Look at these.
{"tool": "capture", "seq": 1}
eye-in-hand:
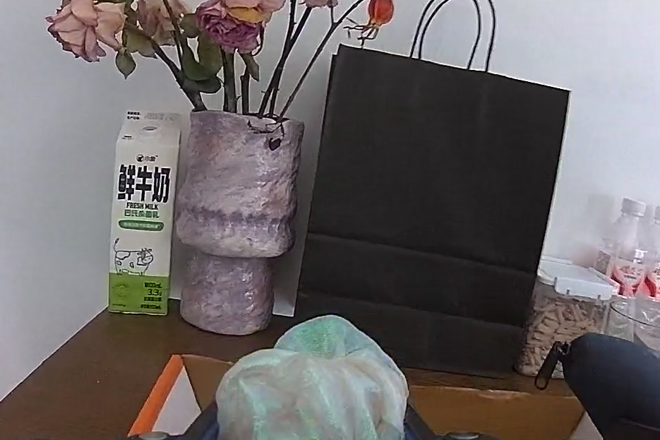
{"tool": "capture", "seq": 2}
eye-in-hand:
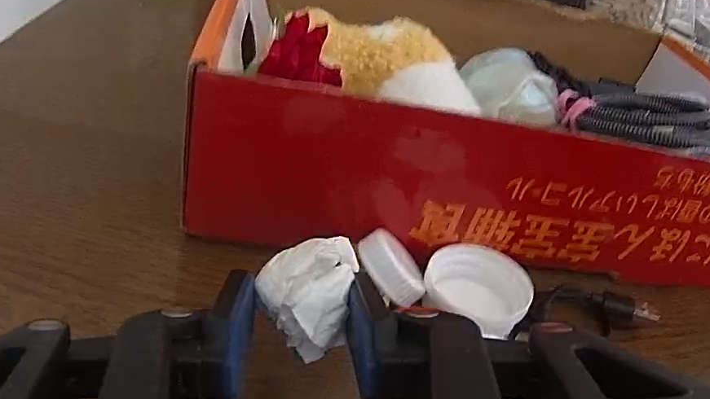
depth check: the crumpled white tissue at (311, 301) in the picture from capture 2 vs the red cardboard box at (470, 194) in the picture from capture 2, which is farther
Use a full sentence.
Seen from the camera, of the crumpled white tissue at (311, 301) in the picture from capture 2 and the red cardboard box at (470, 194) in the picture from capture 2 the further one is the red cardboard box.
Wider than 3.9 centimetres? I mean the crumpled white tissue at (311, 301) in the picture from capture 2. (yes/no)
No
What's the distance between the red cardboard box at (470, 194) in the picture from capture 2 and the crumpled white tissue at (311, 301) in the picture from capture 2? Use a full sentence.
The direct distance between the red cardboard box at (470, 194) in the picture from capture 2 and the crumpled white tissue at (311, 301) in the picture from capture 2 works out to 10.3 centimetres.
